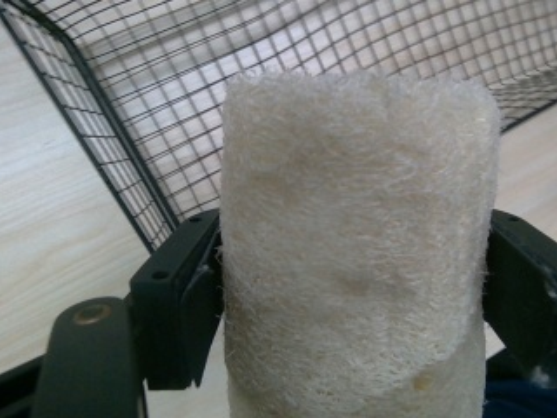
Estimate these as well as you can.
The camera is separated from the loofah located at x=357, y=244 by 0.07 meters.
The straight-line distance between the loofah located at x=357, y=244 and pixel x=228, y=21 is 0.22 meters.
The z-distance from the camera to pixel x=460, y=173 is 0.07 meters.
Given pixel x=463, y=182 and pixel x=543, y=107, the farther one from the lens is pixel x=543, y=107.
